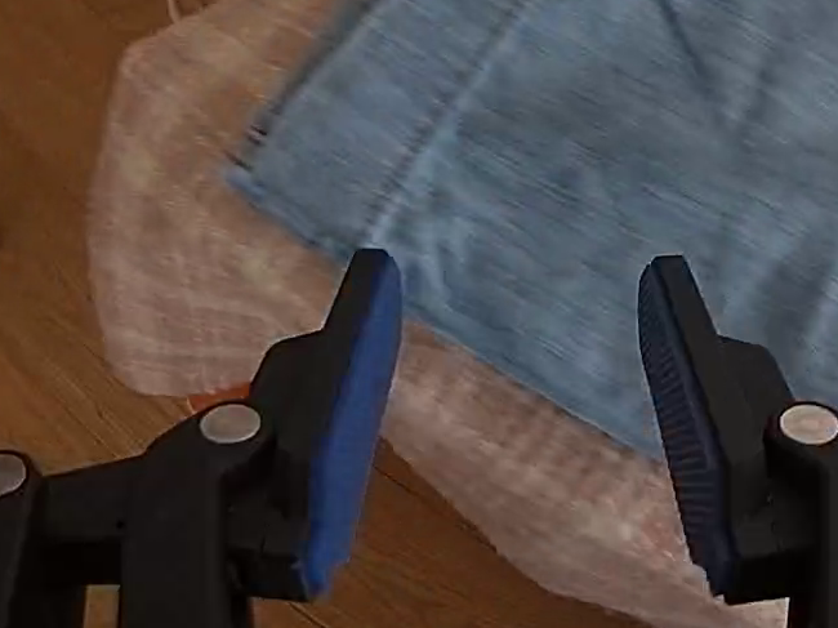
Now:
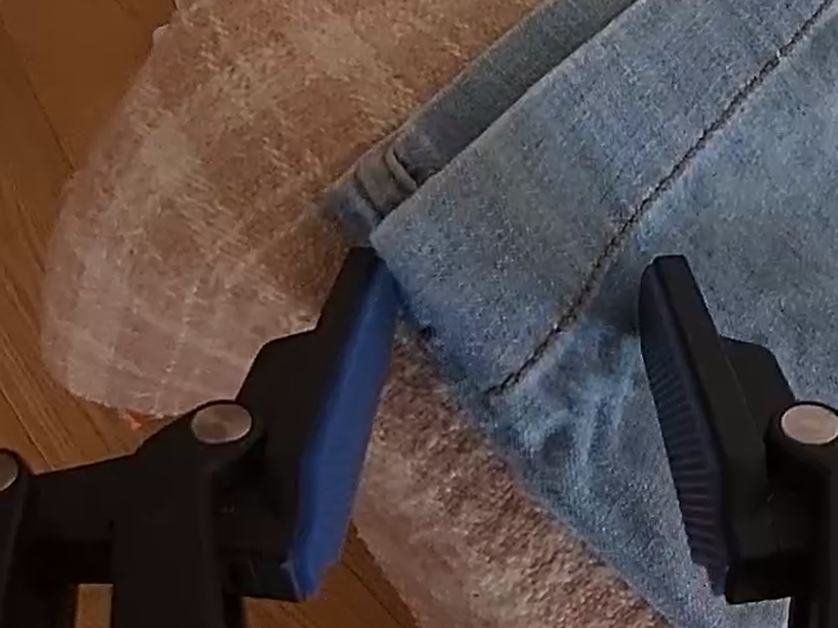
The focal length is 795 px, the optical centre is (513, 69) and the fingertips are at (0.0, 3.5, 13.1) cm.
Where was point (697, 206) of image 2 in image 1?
[500, 86]
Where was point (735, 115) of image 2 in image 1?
[520, 13]
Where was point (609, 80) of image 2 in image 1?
[404, 19]
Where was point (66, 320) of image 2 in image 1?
[115, 327]
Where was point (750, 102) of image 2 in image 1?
out of view
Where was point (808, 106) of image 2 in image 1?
out of view
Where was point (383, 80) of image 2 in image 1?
[262, 68]
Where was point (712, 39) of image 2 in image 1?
out of view
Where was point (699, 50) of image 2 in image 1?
out of view
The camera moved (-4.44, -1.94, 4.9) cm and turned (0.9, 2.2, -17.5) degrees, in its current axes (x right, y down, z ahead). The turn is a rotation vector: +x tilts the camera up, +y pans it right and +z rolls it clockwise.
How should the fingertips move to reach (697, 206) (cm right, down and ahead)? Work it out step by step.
Same point in image 1: (500, 86)
Lens distortion: small
With the camera's turn undone = (500, 86) rotated by (-0.9, -2.2, 17.5) degrees = (463, 89)
Parallax in x = 463 - 697 = -234 px
Pixels from centre = 463 - 513 = -50 px
Depth = (focal length · move right - pixels from centre · move ahead) / parallax = (795 · (-4.44) - (-50) · 4.9) / (-234) = (-3529.8 - (-245)) / (-234) = -3284.8 / (-234) = 14.0 cm
Right of the camera = (x - centre x) · depth / focal length = (697 - 513) · 14.0 / 795 = 3.2 cm
Down from the camera = (y - centre y) · depth / focal length = (206 - 69) · 14.0 / 795 = 2.4 cm
Offset = (right, down, depth) - fingertips = (3.2, 2.4, 14.0) - (0.0, 3.5, 13.1) = (3.2, -1.1, 0.9) cm
If I closed now, would that point be between the fingertips? maybe
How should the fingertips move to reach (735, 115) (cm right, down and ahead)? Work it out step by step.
Same point in image 1: (520, 13)
Lens distortion: small
With the camera's turn undone = (520, 13) rotated by (-0.9, -2.2, 17.5) degrees = (505, 25)
Parallax in x = 505 - 735 = -230 px
Pixels from centre = 505 - 513 = -8 px
Depth = (focal length · move right - pixels from centre · move ahead) / parallax = (795 · (-4.44) - (-8) · 4.9) / (-230) = (-3529.8 - (-39.2)) / (-230) = -3490.6 / (-230) = 15.2 cm
Right of the camera ≈ 4.4 cm
Down from the camera ≈ 0.9 cm
Offset = (right, down, depth) - fingertips = (4.4, 0.9, 15.2) - (0.0, 3.5, 13.1) = (4.4, -2.6, 2.1) cm
If I closed now, would that point be between the fingertips? no
